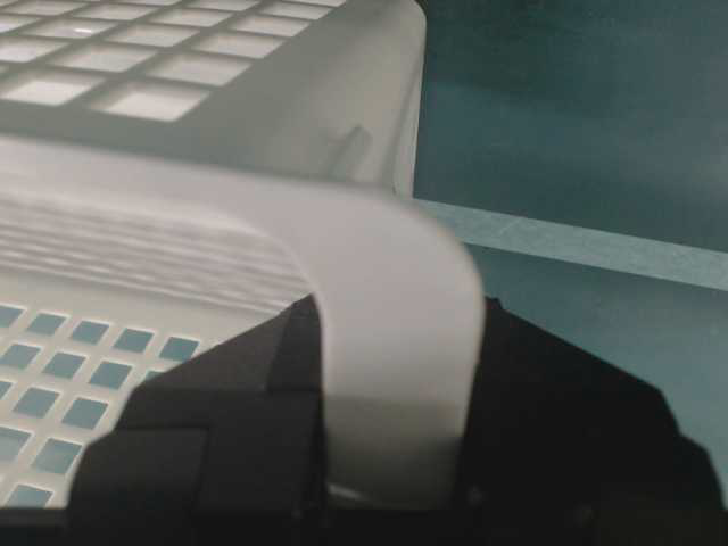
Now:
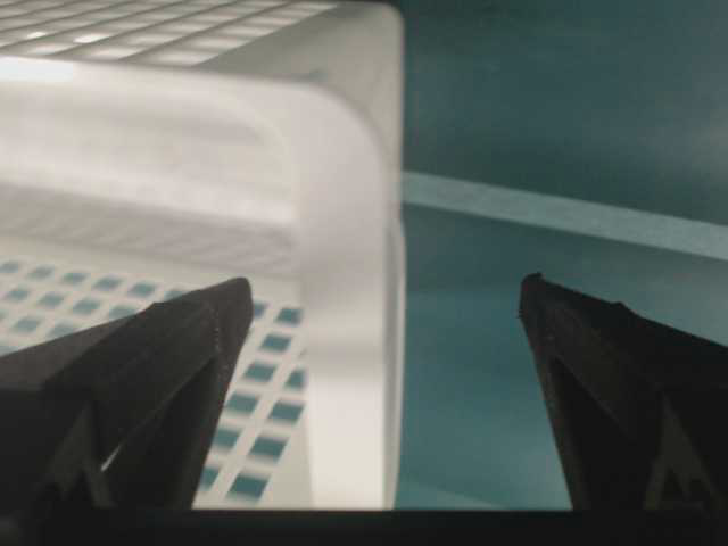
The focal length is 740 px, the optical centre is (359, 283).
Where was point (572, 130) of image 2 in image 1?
[619, 152]
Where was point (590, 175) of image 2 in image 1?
[637, 206]
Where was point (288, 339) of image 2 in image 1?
hidden
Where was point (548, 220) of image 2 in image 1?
[582, 256]
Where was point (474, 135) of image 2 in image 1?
[497, 156]
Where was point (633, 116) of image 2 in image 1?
[695, 138]
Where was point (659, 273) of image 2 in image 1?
[709, 319]
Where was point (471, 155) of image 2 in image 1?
[492, 178]
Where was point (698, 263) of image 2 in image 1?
out of view
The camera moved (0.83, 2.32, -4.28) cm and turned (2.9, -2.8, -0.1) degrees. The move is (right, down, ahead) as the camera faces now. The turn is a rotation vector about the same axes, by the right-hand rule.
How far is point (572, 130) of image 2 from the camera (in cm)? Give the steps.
Match in image 1: (619, 152)
Lens distortion: small
With the camera's turn undone = (619, 152) rotated by (-2.9, 2.8, 0.1) degrees = (658, 189)
Disparity in x = 658 − 572 = 86 px
Pixels from centre = 658 − 359 = 299 px
Depth = (focal length × move right − pixels from centre × move ahead) ÷ disparity = (740 × 0.83 − 299 × (-4.28)) ÷ 86 = (614.2 − (-1279.72)) ÷ 86 = 1893.92 ÷ 86 = 22.0 cm
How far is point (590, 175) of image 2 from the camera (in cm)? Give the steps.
Match in image 1: (637, 206)
Lens distortion: small
With the camera's turn undone = (637, 206) rotated by (-2.9, 2.8, 0.1) degrees = (678, 243)
Disparity in x = 678 − 590 = 88 px
Pixels from centre = 678 − 359 = 319 px
Depth = (focal length × move right − pixels from centre × move ahead) ÷ disparity = (740 × 0.83 − 319 × (-4.28)) ÷ 88 = (614.2 − (-1365.32)) ÷ 88 = 1979.52 ÷ 88 = 22.5 cm
